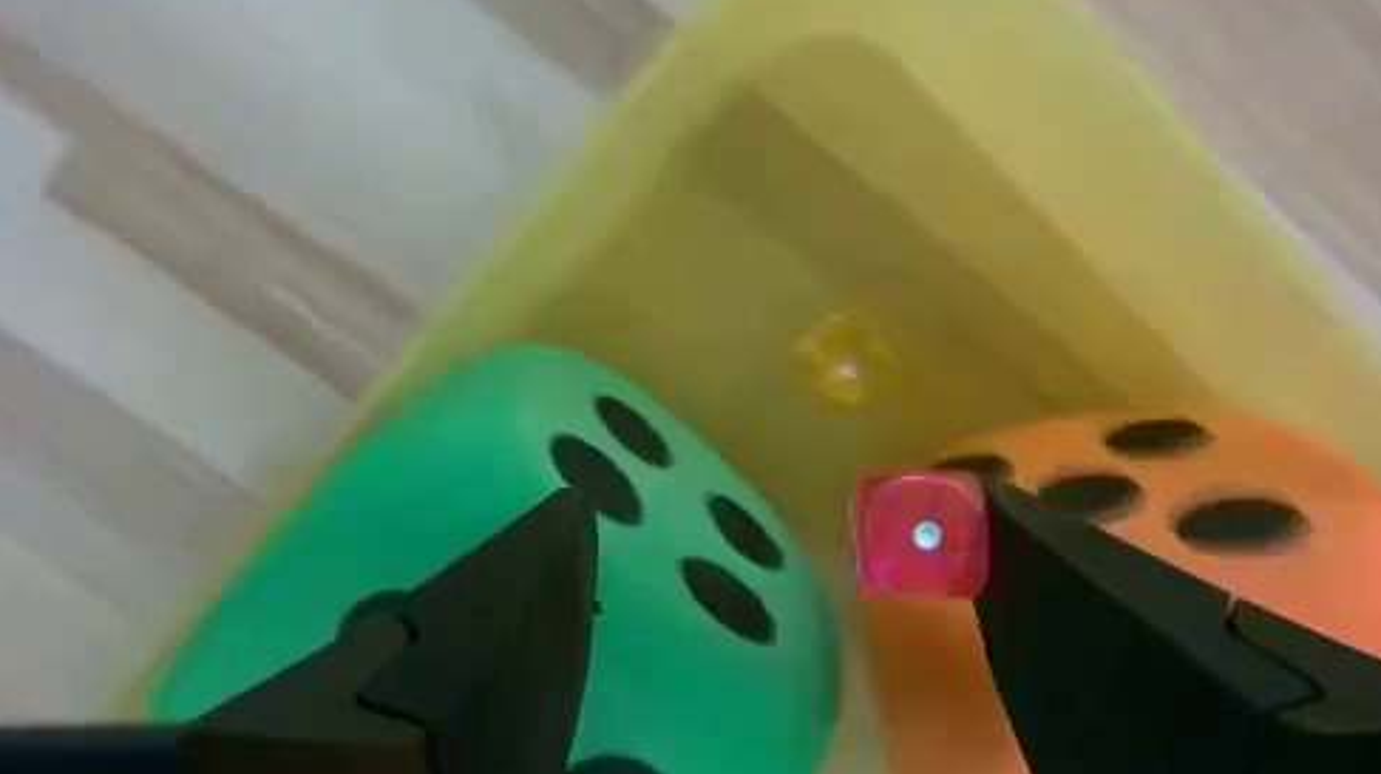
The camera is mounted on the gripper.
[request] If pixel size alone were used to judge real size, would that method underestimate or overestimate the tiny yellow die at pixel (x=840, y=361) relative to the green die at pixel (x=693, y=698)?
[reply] underestimate
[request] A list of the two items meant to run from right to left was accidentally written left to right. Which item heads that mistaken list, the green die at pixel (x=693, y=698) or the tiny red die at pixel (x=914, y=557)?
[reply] the green die
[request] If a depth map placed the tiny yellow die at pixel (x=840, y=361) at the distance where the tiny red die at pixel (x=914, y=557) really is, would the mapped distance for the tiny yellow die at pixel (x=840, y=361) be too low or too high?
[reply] too low
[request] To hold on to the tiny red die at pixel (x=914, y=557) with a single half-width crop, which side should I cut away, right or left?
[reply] left
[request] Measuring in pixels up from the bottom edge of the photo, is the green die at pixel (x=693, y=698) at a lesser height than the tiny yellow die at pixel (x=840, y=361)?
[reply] yes
